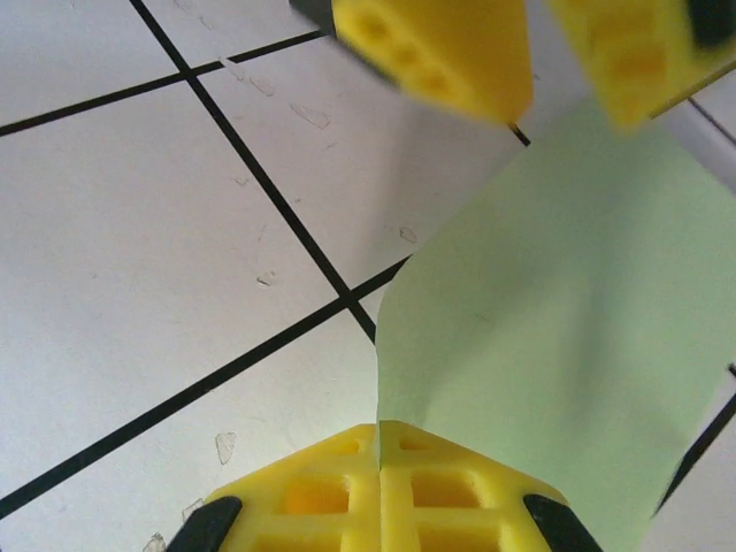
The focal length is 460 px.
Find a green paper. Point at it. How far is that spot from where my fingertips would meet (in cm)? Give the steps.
Where the fingertips would meet: pixel (377, 448), depth ≈ 9.3 cm
Green paper: pixel (556, 332), depth ≈ 14.6 cm
Forward = object depth − fingertip depth = 14.6 − 9.3 = 5.3 cm
Right of the fingertips ≈ 5.9 cm
Down from the fingertips ≈ -1.8 cm
Total distance = √(forward² + right² + down²) = √(5.3² + 5.9² + (-1.8)²) = 8.1 cm
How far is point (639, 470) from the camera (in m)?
0.134
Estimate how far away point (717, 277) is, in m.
0.172
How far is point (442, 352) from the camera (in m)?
0.135
